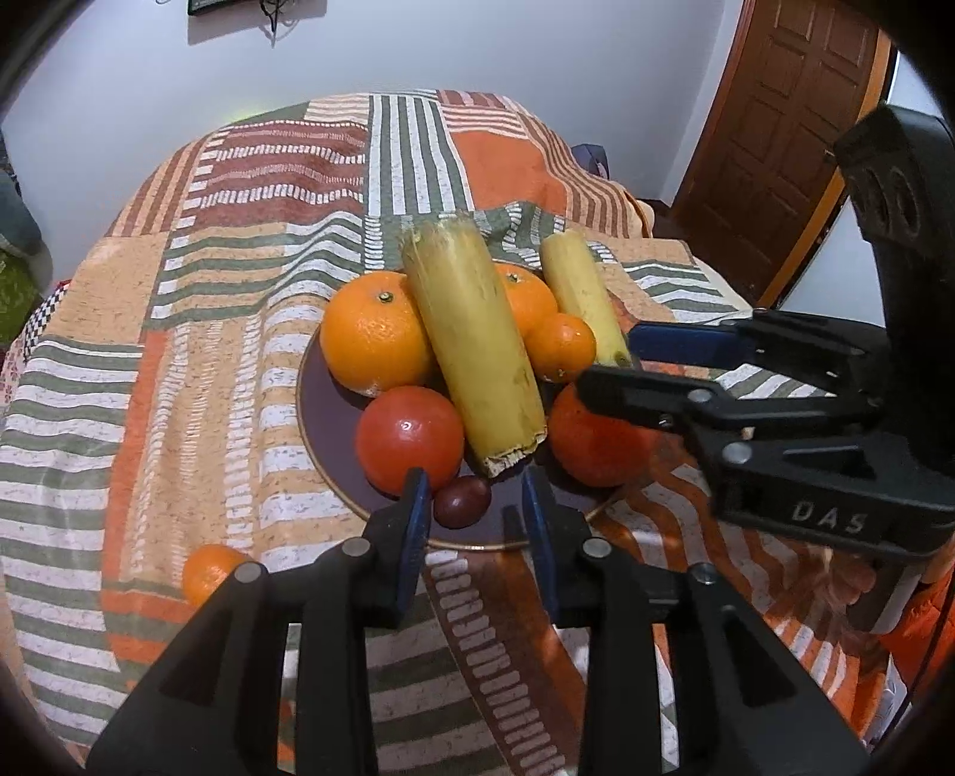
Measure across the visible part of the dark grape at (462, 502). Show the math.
Real span ≈ 2.2 cm
Edges: (462, 476), (462, 529)
Apparent span = 529 - 476 = 53 px
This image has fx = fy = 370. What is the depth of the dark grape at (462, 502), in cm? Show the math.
Depth = focal length · real span / apparent span = 370 · 2.2 / 53 = 15.4 cm
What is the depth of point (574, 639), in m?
0.12
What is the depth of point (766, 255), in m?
1.33
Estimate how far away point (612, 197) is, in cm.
41.1
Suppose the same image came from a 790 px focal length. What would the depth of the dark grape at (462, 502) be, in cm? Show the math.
Depth = focal length · real span / apparent span = 790 · 2.2 / 53 = 32.8 cm
